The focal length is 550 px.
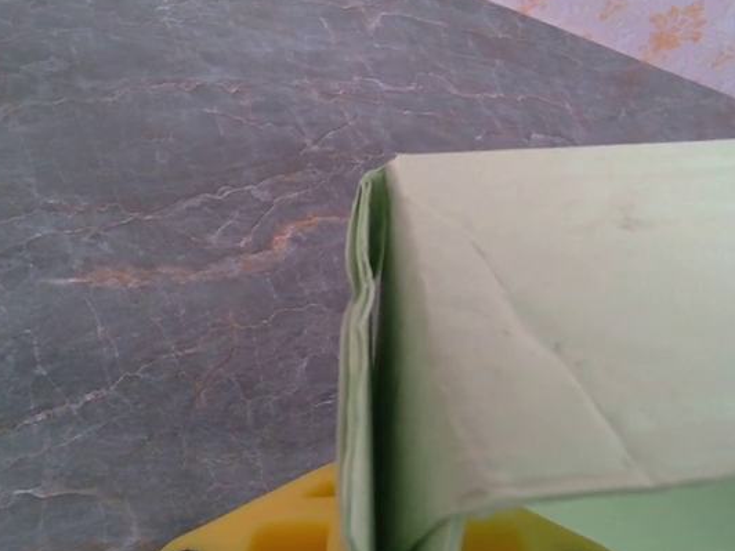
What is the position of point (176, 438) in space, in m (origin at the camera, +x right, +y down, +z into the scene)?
(-0.072, 0.061, 0.203)

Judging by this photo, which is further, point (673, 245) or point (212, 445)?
point (212, 445)

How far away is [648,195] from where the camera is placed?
3.27 inches

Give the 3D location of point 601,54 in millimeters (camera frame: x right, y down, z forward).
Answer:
(214, -202, 496)

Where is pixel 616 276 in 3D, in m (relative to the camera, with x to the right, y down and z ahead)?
(0.034, 0.000, 0.072)

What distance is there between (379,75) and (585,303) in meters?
0.316

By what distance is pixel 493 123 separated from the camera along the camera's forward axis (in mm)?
378

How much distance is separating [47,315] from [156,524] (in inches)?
3.49

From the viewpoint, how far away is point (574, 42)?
0.487 metres

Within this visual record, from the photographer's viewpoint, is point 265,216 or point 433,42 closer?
point 265,216

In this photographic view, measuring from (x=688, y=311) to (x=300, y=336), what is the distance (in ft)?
0.619

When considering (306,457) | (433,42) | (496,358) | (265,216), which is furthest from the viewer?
(433,42)

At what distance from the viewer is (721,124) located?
1.722ft

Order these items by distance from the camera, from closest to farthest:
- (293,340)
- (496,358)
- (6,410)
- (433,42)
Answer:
(496,358), (6,410), (293,340), (433,42)

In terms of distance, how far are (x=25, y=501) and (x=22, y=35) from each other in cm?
21.6

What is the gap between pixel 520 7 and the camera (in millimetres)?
476

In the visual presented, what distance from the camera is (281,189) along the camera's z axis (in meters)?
0.279

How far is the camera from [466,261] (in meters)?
0.073

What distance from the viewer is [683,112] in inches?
19.85

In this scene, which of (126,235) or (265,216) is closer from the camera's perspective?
(126,235)

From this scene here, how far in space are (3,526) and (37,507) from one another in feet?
0.033

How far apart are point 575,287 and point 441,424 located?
2.7 cm

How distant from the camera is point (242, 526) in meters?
0.069
